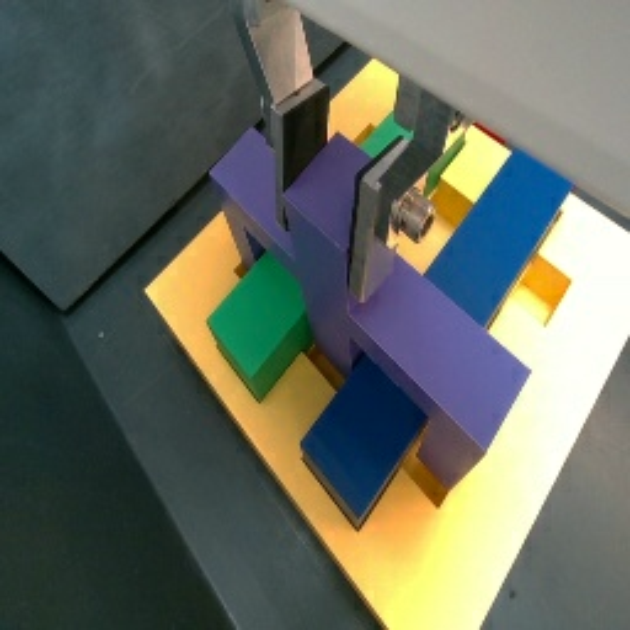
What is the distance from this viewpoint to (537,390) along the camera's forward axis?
207mm

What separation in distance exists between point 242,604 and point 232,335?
0.124 meters

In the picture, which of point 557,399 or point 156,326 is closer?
point 557,399

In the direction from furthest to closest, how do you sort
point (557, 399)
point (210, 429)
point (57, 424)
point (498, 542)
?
point (210, 429) → point (57, 424) → point (557, 399) → point (498, 542)

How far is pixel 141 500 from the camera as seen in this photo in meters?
0.239

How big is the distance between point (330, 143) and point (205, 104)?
23.6 cm

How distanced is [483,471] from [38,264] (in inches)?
12.80

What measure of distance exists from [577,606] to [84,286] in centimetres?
37.3

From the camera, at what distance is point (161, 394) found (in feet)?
0.921

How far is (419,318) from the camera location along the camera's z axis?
15.3cm

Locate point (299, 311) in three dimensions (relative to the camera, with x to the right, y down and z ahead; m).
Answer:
(-0.005, -0.003, 0.206)

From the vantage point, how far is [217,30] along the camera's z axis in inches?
13.31

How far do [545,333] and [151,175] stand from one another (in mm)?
305

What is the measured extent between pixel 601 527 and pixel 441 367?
0.170 m

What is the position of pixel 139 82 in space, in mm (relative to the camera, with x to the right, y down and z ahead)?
(-138, -145, 313)

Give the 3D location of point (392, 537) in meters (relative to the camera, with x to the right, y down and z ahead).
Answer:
(0.041, 0.080, 0.186)

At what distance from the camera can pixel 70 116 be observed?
293 millimetres

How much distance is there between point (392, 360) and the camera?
15.0cm

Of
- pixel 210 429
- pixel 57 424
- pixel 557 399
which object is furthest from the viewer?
pixel 210 429

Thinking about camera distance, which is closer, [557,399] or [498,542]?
[498,542]

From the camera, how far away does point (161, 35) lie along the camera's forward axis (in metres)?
0.317

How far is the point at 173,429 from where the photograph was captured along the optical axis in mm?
271
